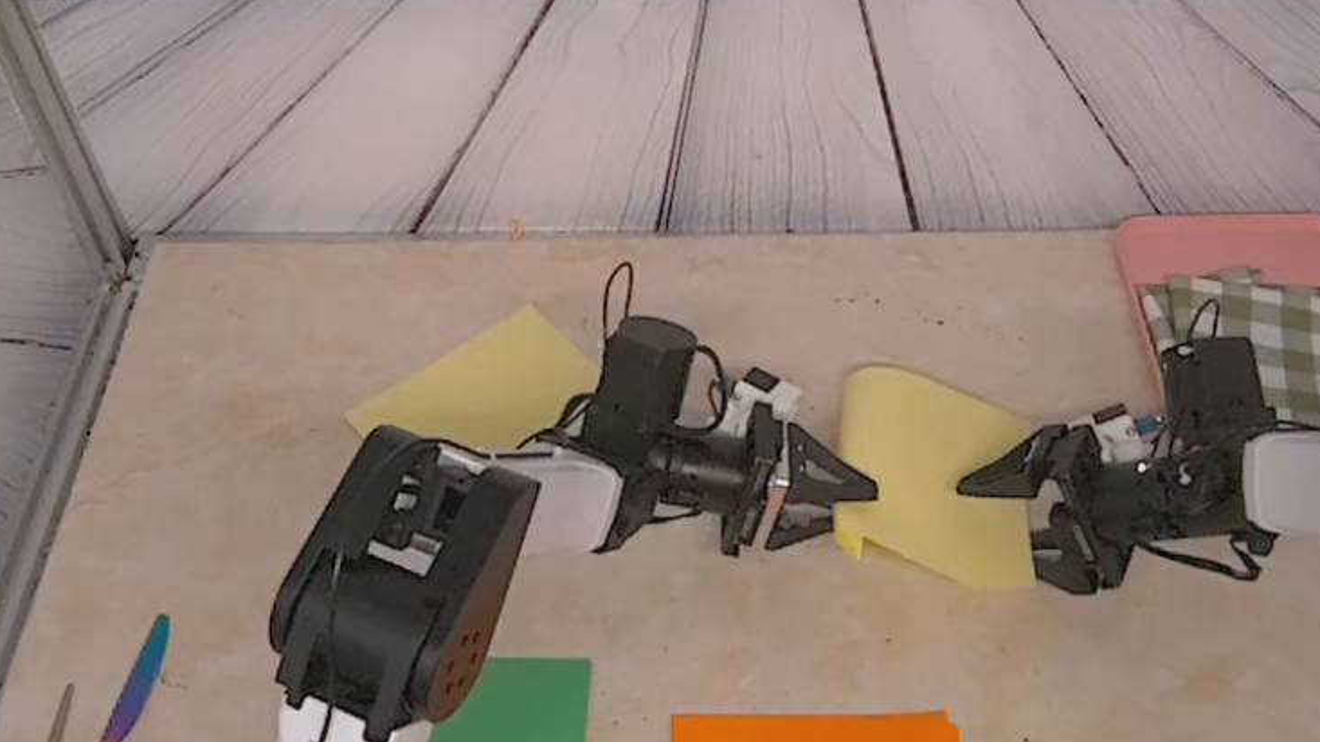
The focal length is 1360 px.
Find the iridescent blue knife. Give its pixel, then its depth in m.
(135, 697), 0.949 m
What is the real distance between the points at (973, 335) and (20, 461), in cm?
80.5
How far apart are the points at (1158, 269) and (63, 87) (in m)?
0.95
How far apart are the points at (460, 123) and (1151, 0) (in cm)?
58.4
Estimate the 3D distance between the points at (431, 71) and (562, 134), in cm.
12.5
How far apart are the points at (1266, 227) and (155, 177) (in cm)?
100.8
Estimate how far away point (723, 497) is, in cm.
95.1
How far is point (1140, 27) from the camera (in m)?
1.11
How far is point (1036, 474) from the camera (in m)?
0.94
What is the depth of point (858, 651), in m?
0.97
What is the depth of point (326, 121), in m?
1.18
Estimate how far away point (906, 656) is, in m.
0.97
